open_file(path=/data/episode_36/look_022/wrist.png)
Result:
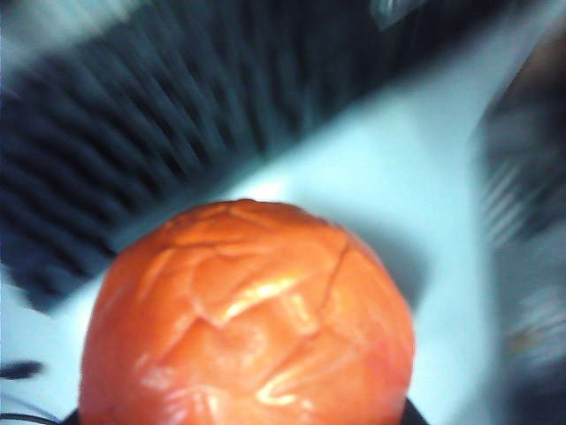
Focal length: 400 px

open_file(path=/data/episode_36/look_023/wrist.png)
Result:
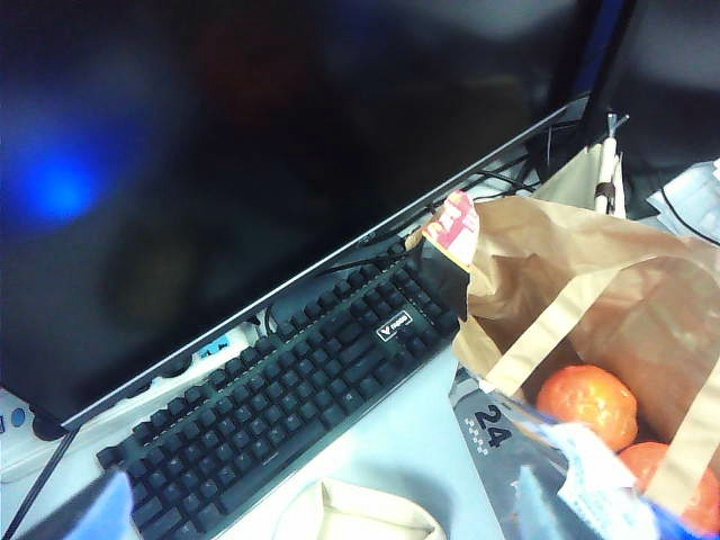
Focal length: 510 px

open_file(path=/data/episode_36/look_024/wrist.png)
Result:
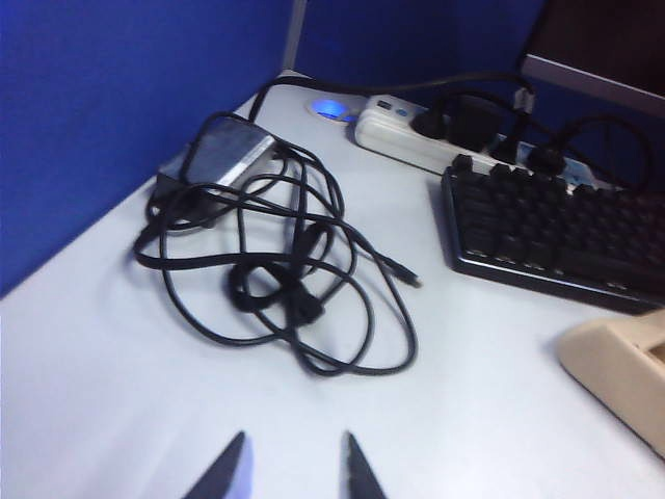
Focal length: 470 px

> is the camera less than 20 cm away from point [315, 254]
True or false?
false
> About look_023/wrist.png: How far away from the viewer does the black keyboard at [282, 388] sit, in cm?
53.9 cm
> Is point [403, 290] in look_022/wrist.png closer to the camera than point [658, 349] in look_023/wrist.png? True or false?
true
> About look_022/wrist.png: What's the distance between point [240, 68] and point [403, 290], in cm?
18.4 cm
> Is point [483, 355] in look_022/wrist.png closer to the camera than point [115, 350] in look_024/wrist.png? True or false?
false
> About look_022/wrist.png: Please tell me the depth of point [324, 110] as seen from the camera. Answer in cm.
24.6 cm
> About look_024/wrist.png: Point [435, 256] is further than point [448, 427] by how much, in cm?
12.6 cm
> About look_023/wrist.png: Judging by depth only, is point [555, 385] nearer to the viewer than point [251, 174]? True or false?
false
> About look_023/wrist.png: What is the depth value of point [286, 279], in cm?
47.7 cm
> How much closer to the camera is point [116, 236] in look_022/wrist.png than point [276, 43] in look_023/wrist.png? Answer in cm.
3.9 cm
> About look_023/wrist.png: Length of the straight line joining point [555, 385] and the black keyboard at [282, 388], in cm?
27.2 cm
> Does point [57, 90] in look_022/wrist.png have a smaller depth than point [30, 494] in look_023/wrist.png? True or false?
true
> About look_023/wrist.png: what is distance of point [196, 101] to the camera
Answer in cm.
29.1 cm
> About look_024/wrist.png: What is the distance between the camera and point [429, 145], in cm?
48.7 cm
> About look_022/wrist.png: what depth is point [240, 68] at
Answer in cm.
24.1 cm
